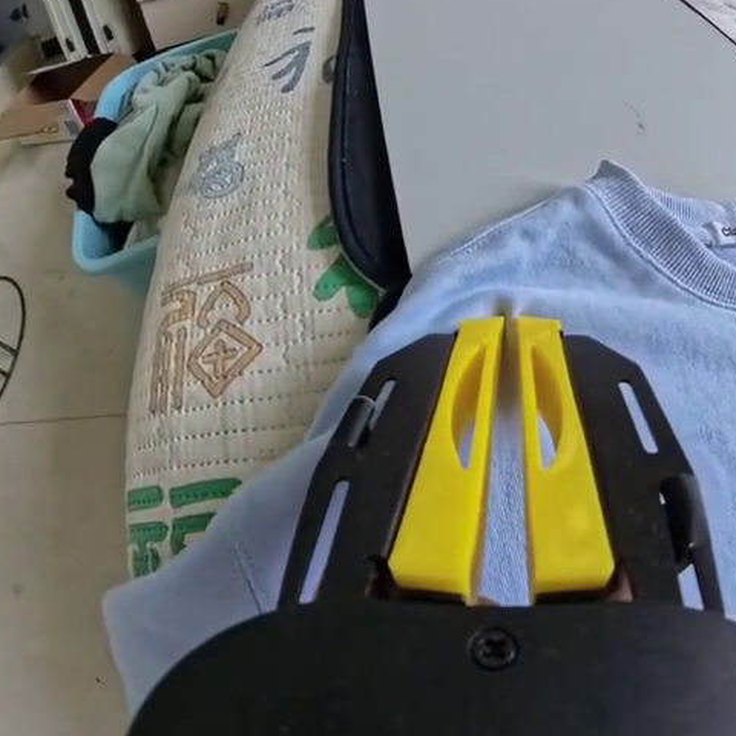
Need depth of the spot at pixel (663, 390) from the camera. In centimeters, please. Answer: around 15.4 cm
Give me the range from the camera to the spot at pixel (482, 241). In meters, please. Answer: around 0.184 m
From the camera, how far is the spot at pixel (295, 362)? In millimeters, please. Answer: around 209 mm
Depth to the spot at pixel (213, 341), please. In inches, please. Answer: around 8.9 in
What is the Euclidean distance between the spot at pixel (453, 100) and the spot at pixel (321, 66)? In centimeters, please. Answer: around 13.9 cm
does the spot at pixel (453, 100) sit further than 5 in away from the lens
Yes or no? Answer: yes
